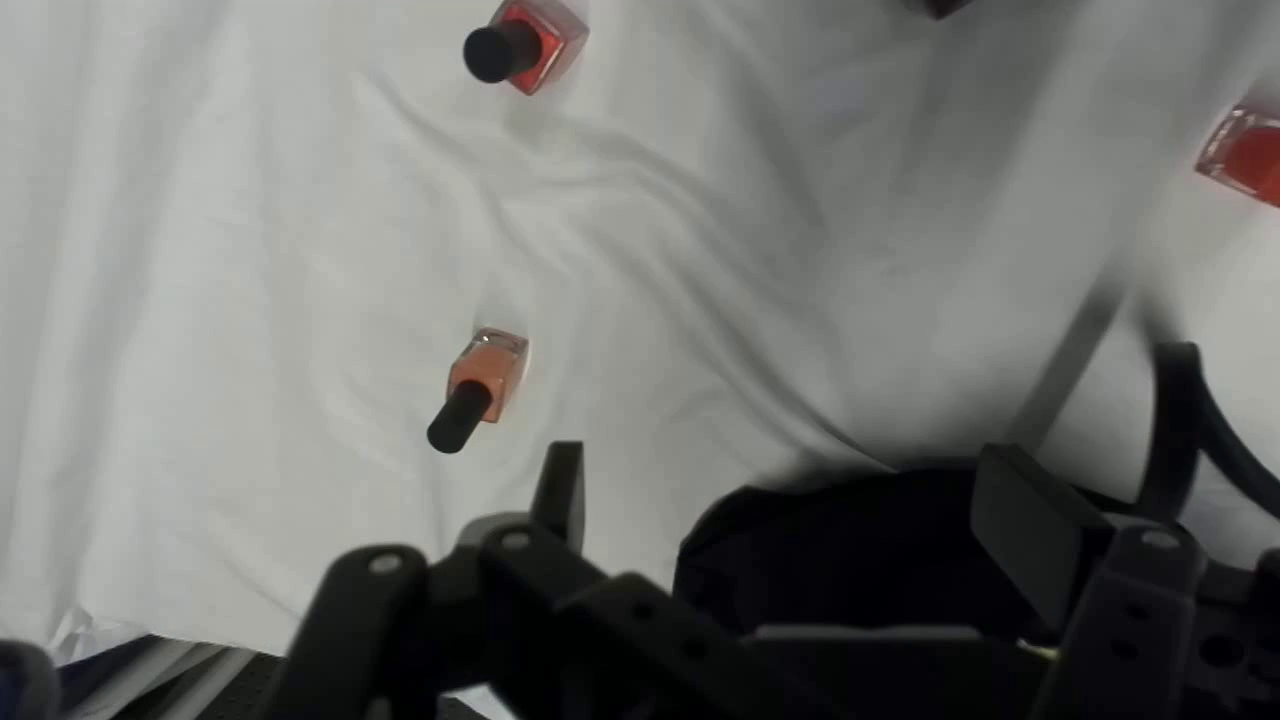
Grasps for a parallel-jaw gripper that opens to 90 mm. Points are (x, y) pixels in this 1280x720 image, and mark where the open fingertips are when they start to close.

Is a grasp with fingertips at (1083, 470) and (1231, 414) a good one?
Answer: Yes

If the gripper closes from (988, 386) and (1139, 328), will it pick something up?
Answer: No

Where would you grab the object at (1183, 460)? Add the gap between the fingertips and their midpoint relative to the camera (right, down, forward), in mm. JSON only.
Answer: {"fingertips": [[1096, 512], [1215, 346]], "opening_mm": 76, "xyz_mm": [188, 26, 272]}

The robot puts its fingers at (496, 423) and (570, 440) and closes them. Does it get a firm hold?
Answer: No

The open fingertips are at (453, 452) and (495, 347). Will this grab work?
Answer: Yes

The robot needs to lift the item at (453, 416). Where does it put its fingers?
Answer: [[409, 393], [532, 405]]

